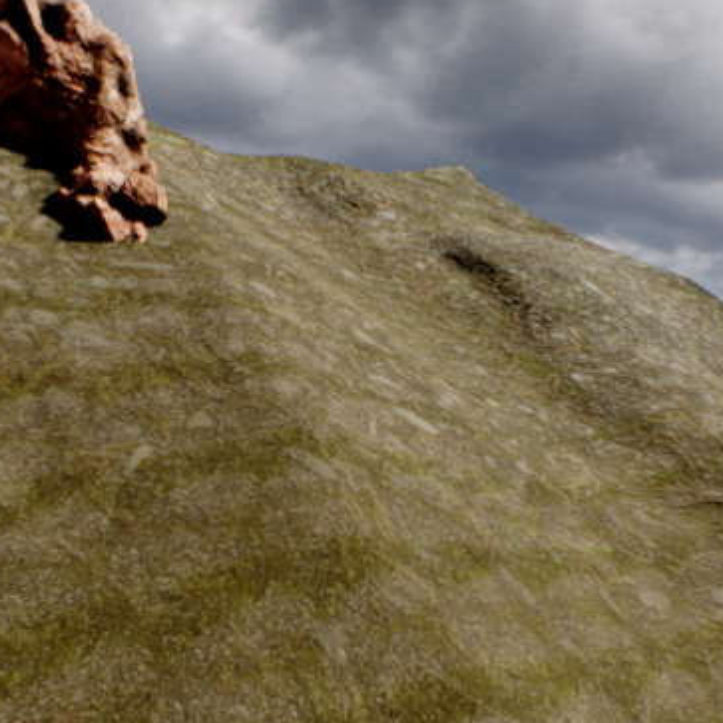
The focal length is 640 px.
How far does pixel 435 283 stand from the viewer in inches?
1447

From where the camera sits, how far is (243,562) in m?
11.7

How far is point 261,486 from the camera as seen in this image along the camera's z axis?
13311 mm

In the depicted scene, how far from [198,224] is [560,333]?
19258 millimetres

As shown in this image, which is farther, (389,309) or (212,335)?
(389,309)

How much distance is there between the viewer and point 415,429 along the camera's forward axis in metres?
18.9

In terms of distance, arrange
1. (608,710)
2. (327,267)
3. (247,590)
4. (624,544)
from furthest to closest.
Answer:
(327,267), (624,544), (608,710), (247,590)

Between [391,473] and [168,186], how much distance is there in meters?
15.1

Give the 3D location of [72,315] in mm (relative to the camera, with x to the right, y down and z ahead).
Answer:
(-7434, -1108, 16349)

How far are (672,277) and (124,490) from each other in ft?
169

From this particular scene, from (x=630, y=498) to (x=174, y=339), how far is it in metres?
16.2

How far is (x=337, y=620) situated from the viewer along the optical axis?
1129 centimetres

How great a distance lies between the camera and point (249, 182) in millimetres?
43692

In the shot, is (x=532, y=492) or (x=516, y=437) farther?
(x=516, y=437)

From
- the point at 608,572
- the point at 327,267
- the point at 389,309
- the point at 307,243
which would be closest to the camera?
the point at 608,572

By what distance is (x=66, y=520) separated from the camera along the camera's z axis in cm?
1153

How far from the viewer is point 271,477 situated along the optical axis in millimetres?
13607

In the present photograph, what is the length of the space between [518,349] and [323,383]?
16.3 meters

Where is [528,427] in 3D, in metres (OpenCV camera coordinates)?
(6.36, 2.63, 24.61)

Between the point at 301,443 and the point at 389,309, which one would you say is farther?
the point at 389,309

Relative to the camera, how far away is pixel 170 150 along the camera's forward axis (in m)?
40.8

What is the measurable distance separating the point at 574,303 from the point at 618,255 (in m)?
24.8

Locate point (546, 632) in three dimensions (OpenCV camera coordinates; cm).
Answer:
(415, 610, 1378)
